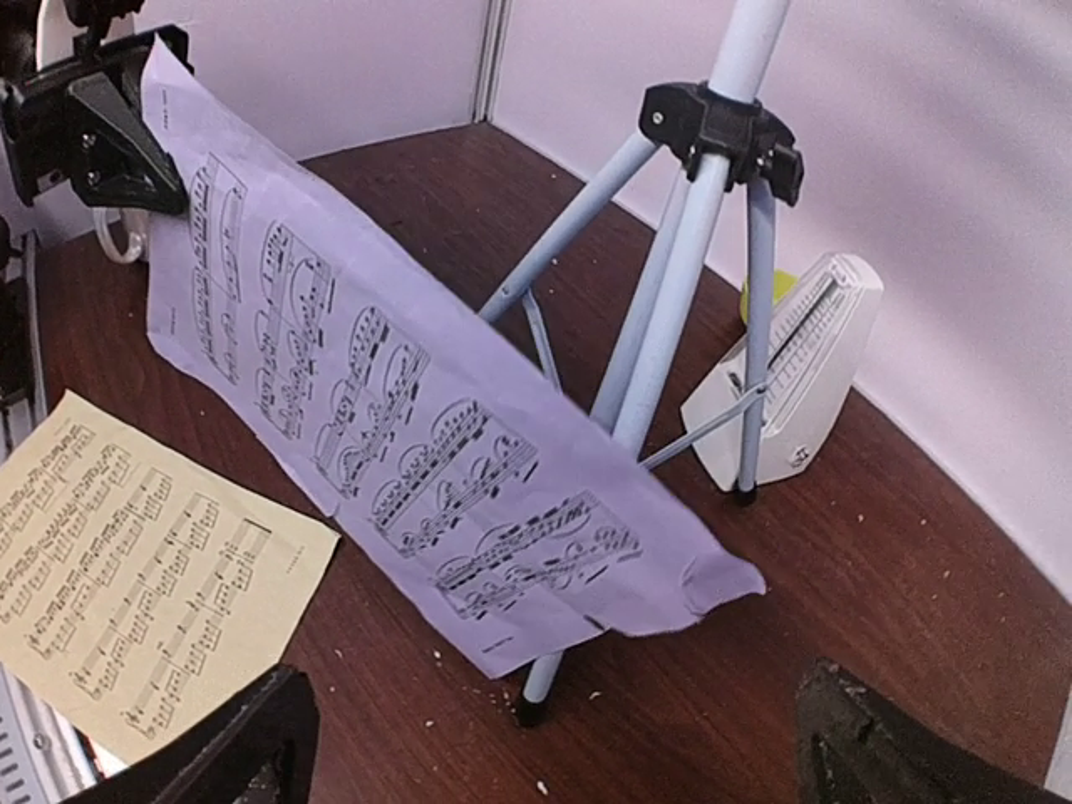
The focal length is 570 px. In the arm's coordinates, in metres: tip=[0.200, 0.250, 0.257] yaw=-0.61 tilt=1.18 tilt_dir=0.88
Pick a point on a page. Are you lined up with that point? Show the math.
Page: pixel (146, 568)
Going straight down, the gripper lands at: (470, 791)
Error right in the image ≈ -0.232 m
Error up in the image ≈ 0.106 m
Image right, in the arm's axes = (cos(yaw), sin(yaw)) = (cos(-0.61), sin(-0.61)) = (0.820, -0.573)
Image up, in the arm's axes = (-sin(yaw), cos(yaw)) = (0.573, 0.820)
Move = error right × image right + error up × image up = -0.232 × (0.820, -0.573) + 0.106 × (0.573, 0.820) = (-0.130, 0.220) m
Target = tip + move = (0.200, 0.250) + (-0.130, 0.220) = (0.070, 0.470) m
Distance to move = √((-0.130)² + 0.220²) = 0.256 m
Lined up (within 0.02 m)? 0.256 ≥ 0.02, so no
